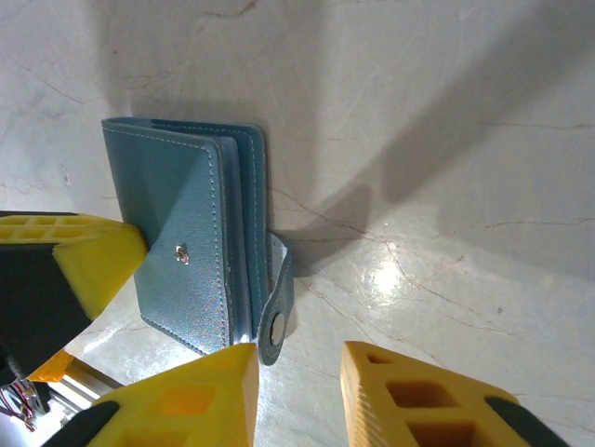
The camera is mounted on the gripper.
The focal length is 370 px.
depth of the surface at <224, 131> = 14 centimetres
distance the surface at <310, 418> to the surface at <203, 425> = 14 centimetres
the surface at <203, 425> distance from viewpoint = 6 centimetres
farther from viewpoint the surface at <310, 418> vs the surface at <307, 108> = the surface at <310, 418>
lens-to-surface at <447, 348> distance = 13 centimetres
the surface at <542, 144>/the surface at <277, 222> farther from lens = the surface at <277, 222>
